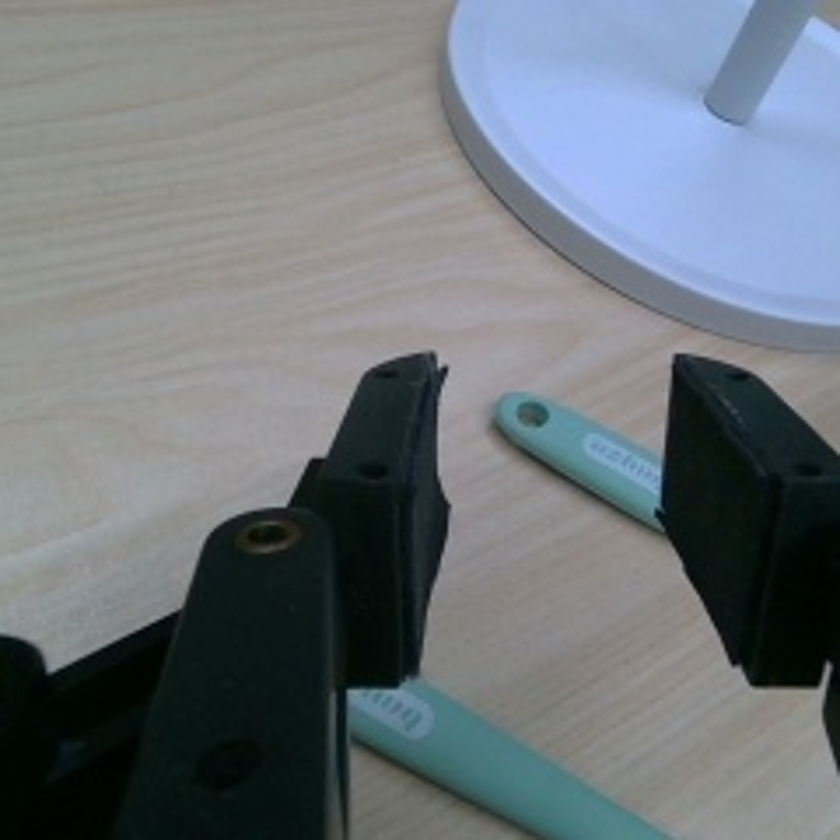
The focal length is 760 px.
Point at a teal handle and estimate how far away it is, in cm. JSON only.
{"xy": [593, 456], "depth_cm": 17.9}
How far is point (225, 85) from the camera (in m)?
0.232
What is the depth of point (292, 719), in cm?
5.3
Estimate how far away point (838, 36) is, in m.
0.329
